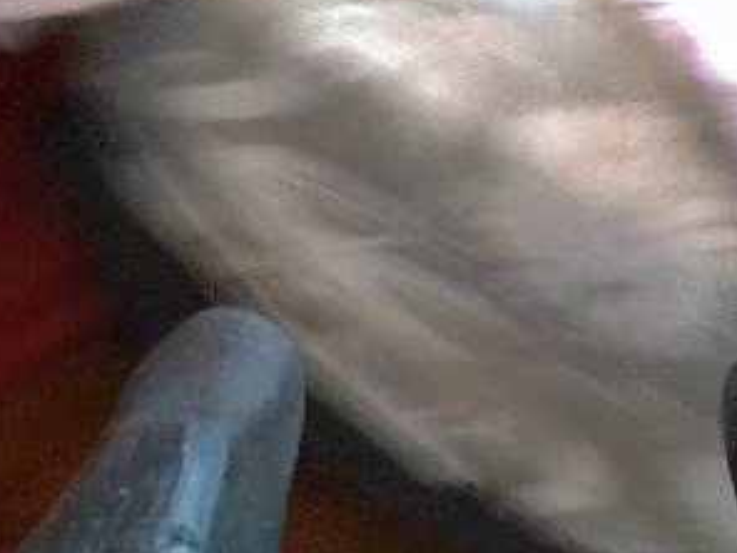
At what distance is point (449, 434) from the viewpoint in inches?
18.96

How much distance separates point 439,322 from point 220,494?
38.2 cm

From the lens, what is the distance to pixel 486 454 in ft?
1.56

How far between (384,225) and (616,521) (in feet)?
0.57

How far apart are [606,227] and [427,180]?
3.11 inches

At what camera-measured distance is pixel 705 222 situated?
35.8cm

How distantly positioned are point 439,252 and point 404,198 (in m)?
0.03

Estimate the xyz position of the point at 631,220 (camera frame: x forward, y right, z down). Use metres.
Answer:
(0.366, 0.098, -0.020)

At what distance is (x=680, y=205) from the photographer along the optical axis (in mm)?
361

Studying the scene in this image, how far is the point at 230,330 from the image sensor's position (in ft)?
0.32

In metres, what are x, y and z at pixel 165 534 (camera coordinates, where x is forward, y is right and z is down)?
(0.063, -0.012, 0.016)

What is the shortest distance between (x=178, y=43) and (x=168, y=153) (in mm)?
70

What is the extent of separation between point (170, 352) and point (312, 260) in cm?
37.4

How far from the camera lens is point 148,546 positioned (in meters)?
0.06

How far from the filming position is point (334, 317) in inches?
18.88

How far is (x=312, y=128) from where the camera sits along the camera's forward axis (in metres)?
0.43

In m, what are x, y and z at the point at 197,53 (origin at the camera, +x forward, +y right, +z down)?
(0.451, -0.072, -0.096)

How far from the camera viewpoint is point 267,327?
101 mm
